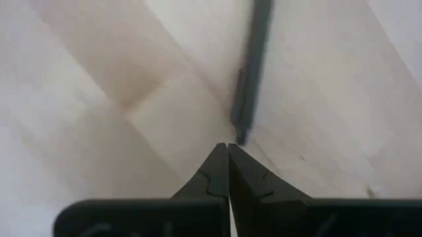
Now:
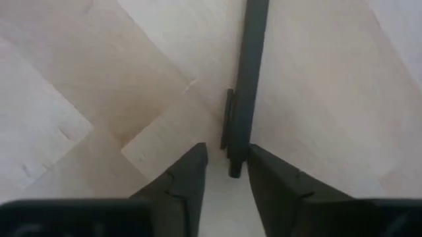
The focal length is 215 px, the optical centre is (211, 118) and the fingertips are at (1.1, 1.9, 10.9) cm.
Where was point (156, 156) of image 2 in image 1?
[159, 122]
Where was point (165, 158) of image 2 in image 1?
[167, 125]
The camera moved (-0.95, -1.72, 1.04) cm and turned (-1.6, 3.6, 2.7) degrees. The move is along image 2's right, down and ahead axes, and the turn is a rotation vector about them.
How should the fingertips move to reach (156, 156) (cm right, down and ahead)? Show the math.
In image 1: (159, 122)
Lens distortion: small
Without the rotation = (159, 122) rotated by (1.6, -3.6, -2.7) degrees = (145, 119)
Shift in y = 119 - 156 = -37 px
Pixels from centre = 119 - 118 = 1 px
Depth = (focal length * move down - pixels from centre * move ahead) / shift = (215 * (-1.72) - 1 * 1.04) / (-37) = (-369.8 - 1.04) / (-37) = -370.84 / (-37) = 10.0 cm
Right of the camera = (x - centre x) * depth / focal length = (156 - 211) * 10.0 / 215 = -2.6 cm
Down from the camera = (y - centre y) * depth / focal length = (156 - 118) * 10.0 / 215 = 1.8 cm
Offset = (right, down, depth) - fingertips = (-2.6, 1.8, 10.0) - (1.1, 1.9, 10.9) = (-3.7, -0.1, -0.9) cm
If I closed now, would that point be between the fingertips? maybe
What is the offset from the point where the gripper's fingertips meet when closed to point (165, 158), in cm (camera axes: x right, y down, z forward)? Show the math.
In image 1: (167, 125)
Lens distortion: small
Without the rotation = (167, 125) rotated by (1.6, -3.6, -2.7) degrees = (153, 121)
Shift in y = 121 - 158 = -37 px
Pixels from centre = 121 - 118 = 3 px
Depth = (focal length * move down - pixels from centre * move ahead) / shift = (215 * (-1.72) - 3 * 1.04) / (-37) = (-369.8 - 3.12) / (-37) = -372.92 / (-37) = 10.1 cm
Right of the camera = (x - centre x) * depth / focal length = (165 - 211) * 10.1 / 215 = -2.2 cm
Down from the camera = (y - centre y) * depth / focal length = (158 - 118) * 10.1 / 215 = 1.9 cm
Offset = (right, down, depth) - fingertips = (-2.2, 1.9, 10.1) - (1.1, 1.9, 10.9) = (-3.3, 0.0, -0.8) cm
If I closed now, would that point be between the fingertips? maybe
